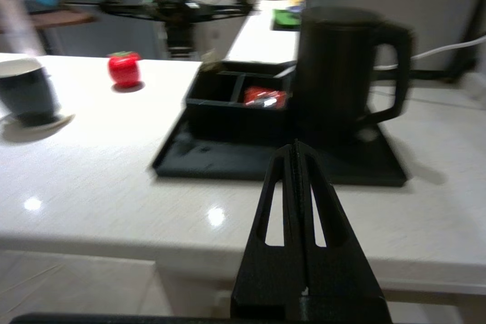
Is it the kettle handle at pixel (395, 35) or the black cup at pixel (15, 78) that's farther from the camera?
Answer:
black cup
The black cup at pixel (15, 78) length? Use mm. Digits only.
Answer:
111
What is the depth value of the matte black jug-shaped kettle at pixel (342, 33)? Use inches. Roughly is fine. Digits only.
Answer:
14
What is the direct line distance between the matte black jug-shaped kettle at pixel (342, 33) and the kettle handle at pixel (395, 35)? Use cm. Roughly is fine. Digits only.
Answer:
7
